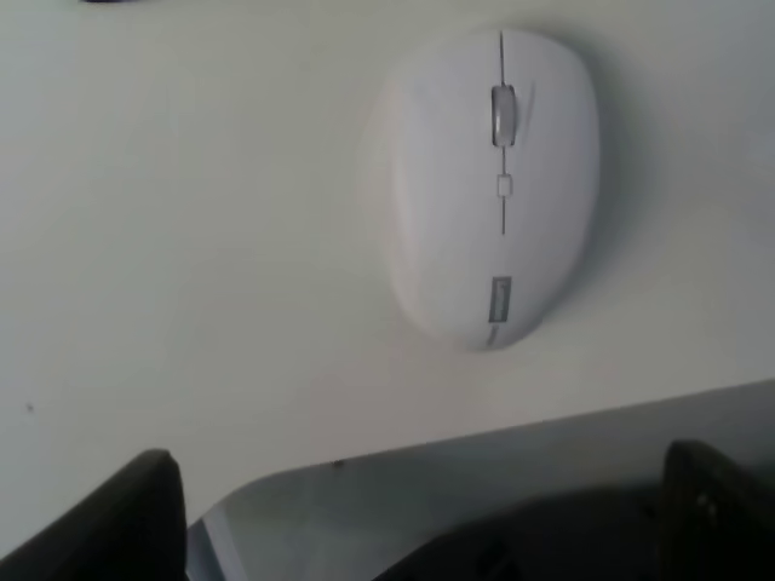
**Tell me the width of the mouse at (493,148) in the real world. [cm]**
6.1

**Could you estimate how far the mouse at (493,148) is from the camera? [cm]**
20.7

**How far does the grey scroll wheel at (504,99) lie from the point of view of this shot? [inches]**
8.1

